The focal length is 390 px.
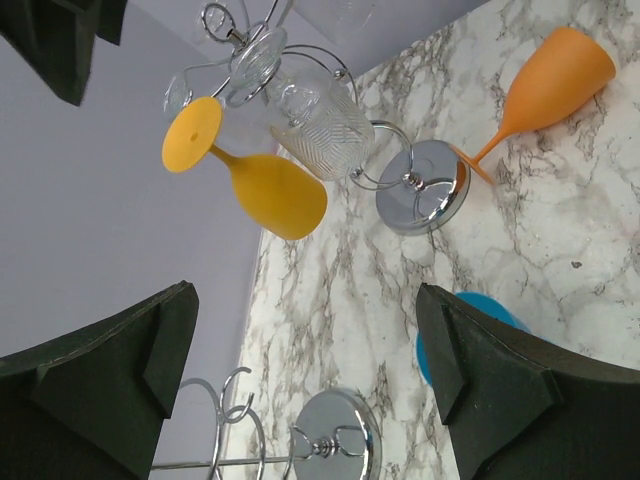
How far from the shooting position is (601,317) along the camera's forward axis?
1.233 ft

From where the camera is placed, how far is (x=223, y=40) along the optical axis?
14.06 inches

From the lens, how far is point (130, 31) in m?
0.710

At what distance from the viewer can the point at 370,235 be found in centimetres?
62.3

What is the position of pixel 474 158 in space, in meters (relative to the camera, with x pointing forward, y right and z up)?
(0.489, 0.189, 0.108)

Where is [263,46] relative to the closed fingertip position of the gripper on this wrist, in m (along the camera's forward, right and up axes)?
(0.139, -0.038, 0.166)

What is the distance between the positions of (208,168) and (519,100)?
1.865 ft

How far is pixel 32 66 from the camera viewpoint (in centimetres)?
20.9

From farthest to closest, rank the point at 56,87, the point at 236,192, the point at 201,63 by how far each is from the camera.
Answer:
the point at 201,63
the point at 236,192
the point at 56,87

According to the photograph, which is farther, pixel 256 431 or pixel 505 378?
pixel 256 431

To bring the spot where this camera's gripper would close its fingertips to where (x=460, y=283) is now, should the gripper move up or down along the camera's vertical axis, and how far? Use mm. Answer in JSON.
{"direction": "down", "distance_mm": 29}

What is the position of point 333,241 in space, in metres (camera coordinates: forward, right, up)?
(0.678, 0.018, 0.006)

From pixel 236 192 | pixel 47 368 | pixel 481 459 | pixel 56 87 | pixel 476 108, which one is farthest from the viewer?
pixel 476 108

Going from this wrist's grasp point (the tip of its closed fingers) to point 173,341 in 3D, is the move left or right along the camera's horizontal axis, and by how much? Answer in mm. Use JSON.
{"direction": "left", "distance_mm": 43}

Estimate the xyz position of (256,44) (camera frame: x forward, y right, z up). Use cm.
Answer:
(29.3, -5.0, 15.1)

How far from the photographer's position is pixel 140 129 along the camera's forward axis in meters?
0.695

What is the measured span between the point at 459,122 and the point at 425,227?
0.555ft

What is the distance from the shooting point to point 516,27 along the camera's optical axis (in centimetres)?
56.2

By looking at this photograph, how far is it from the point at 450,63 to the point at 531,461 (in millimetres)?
669

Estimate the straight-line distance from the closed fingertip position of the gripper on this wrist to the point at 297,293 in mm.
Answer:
555

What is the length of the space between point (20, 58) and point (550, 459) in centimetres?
77.5

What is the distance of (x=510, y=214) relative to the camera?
0.474 meters

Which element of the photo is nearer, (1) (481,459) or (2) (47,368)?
(2) (47,368)

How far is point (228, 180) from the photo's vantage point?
817mm

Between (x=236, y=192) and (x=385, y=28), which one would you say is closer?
(x=236, y=192)

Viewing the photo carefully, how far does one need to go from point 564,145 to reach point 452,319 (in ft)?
1.458

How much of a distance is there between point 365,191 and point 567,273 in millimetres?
337
